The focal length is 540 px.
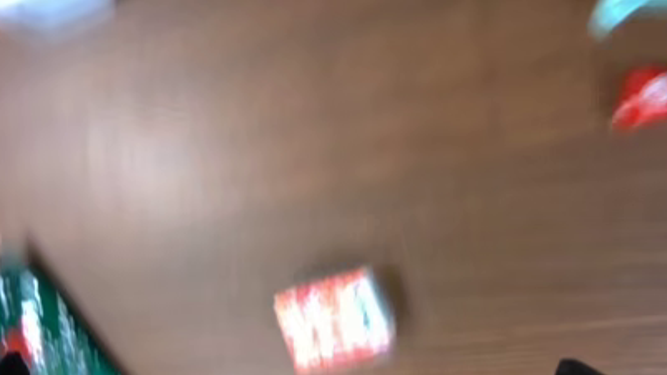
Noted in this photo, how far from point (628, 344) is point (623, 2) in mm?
210

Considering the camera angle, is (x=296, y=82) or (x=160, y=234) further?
(x=160, y=234)

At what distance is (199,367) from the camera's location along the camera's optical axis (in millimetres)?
438

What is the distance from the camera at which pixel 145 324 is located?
1.477 ft

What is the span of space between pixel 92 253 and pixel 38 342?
0.10 metres

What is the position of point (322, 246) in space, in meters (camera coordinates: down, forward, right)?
(0.044, 0.406, -0.009)

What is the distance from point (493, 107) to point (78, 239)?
14.28 inches

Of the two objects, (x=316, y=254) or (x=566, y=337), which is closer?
(x=566, y=337)

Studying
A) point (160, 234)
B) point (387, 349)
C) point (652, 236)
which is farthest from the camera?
point (160, 234)

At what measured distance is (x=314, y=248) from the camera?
1.337 feet

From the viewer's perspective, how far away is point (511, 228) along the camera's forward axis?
371 mm

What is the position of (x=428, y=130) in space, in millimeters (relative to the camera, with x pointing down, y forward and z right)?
(-40, 382, 66)

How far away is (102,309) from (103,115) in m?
0.17

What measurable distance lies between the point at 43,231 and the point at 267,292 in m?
0.23

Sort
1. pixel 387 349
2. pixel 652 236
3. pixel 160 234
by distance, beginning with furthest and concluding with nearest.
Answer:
pixel 160 234 → pixel 387 349 → pixel 652 236

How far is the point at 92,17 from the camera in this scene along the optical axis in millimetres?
451

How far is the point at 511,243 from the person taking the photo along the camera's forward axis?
371mm

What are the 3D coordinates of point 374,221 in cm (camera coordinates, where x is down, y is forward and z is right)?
(2.5, 39.5, 2.9)

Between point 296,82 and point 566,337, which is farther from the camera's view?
point 296,82

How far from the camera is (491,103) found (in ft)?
1.22

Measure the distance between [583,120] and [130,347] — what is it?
0.40 metres

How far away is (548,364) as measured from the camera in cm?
36.9

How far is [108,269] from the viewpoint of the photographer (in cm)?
45.8
